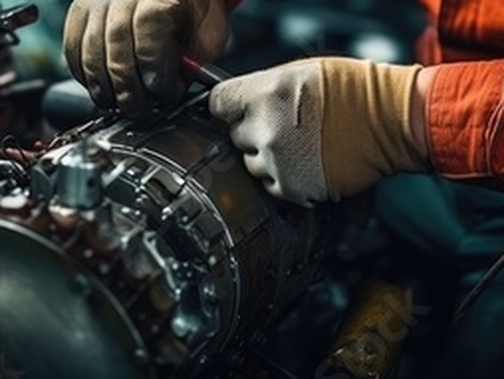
Operator: So how far away from us is the white work glove at pixel (324, 126) in this picture in feet? Tell me briefly.
Robot: The range from the camera to the white work glove at pixel (324, 126) is 4.4 ft.
Operator: What's the depth to point (393, 300) in feet? Tell me briefly.
Robot: The z-distance from the camera to point (393, 300) is 4.6 ft.
Operator: Is it more than 8 ft from the camera to the glove cuff at pixel (368, 124)?
Robot: No.
Operator: Could you estimate how far point (465, 235) is from the camera in feet? Tell me briefly.
Robot: Point (465, 235) sits 5.2 ft from the camera.
Operator: Give me the depth of point (324, 68). Give it in feet. Tell me briefly.
Robot: Point (324, 68) appears at a camera distance of 4.4 ft.
Operator: I want to know how far point (324, 68) is from the glove cuff at pixel (368, 124). Give it in feet. Tell me briefly.
Robot: Taking depth into account, point (324, 68) and the glove cuff at pixel (368, 124) are 0.2 ft apart.
